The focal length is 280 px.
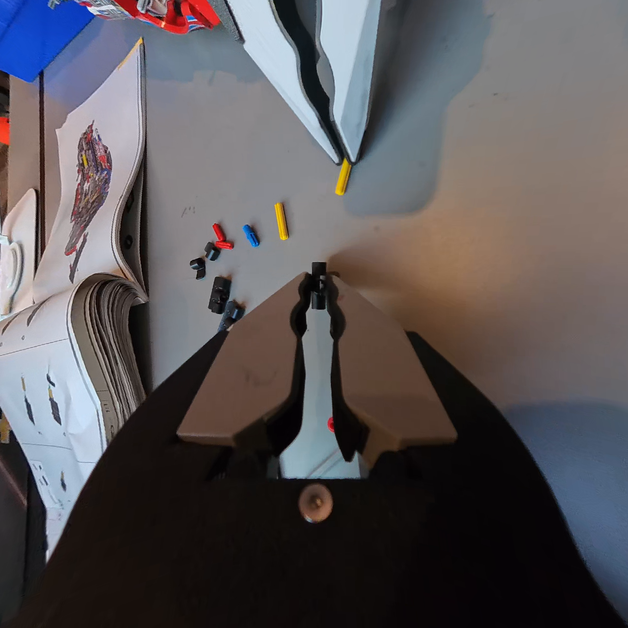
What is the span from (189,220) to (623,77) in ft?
0.801

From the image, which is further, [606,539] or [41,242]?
[41,242]

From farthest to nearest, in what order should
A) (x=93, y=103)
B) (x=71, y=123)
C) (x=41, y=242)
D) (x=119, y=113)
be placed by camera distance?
(x=41, y=242), (x=71, y=123), (x=93, y=103), (x=119, y=113)

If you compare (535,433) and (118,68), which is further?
(118,68)

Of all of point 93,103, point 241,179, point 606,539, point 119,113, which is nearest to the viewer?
point 606,539

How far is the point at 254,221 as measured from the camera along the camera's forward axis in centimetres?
18.7

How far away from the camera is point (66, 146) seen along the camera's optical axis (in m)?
0.363

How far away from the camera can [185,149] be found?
23.2 cm

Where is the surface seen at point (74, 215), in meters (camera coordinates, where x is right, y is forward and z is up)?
(-0.263, 0.315, 0.110)

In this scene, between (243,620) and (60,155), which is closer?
(243,620)

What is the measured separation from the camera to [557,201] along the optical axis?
0.104 metres

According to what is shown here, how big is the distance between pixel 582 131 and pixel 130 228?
0.312m

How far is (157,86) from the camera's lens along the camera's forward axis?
0.261m

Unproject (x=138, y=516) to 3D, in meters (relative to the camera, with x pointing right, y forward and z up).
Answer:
(-0.031, 0.053, -0.036)

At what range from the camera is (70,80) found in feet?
1.249

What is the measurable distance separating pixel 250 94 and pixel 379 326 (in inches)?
7.79

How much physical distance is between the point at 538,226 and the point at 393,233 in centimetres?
5.7

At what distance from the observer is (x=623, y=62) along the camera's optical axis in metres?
0.095

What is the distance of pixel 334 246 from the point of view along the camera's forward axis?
6.07 inches

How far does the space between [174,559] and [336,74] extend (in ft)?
0.502

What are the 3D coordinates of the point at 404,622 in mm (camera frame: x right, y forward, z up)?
(12, 40, -41)

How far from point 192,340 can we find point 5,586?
41.1 centimetres

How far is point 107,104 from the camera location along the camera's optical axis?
31.2 centimetres
